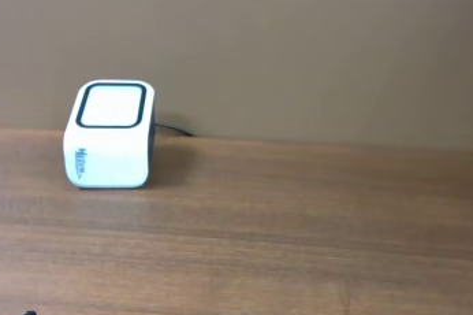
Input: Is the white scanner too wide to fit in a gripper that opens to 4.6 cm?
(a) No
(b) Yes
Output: (b) Yes
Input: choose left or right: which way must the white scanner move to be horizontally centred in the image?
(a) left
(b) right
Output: (b) right
